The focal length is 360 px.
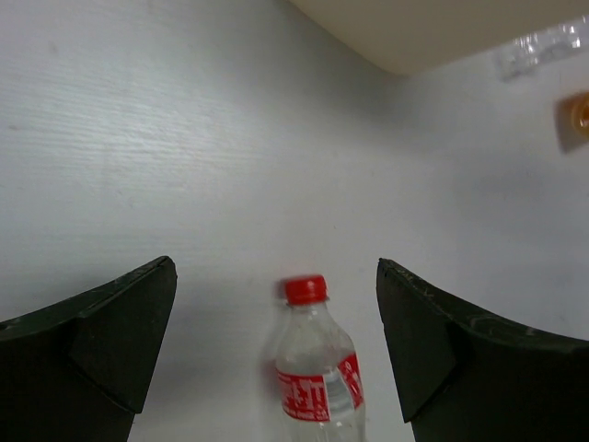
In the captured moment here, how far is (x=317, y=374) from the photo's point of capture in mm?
241

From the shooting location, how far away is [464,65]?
1.155 feet

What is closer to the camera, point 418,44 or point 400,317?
point 400,317

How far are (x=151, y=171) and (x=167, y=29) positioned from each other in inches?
3.68

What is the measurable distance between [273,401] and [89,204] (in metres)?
0.196

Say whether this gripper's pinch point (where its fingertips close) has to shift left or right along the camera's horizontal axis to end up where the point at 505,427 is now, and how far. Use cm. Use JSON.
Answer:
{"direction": "right", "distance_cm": 4.5}

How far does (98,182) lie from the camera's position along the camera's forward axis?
0.221 meters

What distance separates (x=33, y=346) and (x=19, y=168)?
0.590 feet

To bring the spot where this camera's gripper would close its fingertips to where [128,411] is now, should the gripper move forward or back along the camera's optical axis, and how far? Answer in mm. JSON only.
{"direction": "back", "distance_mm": 42}

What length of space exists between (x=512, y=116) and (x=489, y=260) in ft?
0.517

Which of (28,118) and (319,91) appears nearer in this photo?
(28,118)

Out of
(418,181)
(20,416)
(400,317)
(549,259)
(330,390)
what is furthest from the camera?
(549,259)

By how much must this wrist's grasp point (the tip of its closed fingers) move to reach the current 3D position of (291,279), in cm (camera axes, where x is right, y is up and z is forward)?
(0.8, -2.6, 13.2)

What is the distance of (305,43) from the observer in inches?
10.86

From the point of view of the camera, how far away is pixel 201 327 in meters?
0.253

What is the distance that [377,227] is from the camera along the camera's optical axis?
1.036 ft

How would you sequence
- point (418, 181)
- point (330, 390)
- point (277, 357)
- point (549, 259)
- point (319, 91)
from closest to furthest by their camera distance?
point (330, 390) < point (277, 357) < point (319, 91) < point (418, 181) < point (549, 259)

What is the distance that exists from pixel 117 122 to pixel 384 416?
0.328m

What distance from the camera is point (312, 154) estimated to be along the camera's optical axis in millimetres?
284

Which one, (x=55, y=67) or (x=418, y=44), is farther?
(x=418, y=44)

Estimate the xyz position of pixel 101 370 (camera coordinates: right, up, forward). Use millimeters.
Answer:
(-48, -37, 92)

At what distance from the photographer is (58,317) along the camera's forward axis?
0.083 meters

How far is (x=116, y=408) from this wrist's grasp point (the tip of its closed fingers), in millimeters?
74

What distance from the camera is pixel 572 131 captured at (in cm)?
43.8

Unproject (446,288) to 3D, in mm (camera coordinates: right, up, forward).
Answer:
(159, -64, 358)

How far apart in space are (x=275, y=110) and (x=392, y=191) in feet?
0.417

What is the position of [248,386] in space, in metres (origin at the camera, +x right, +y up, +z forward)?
(-0.030, -0.122, 0.271)
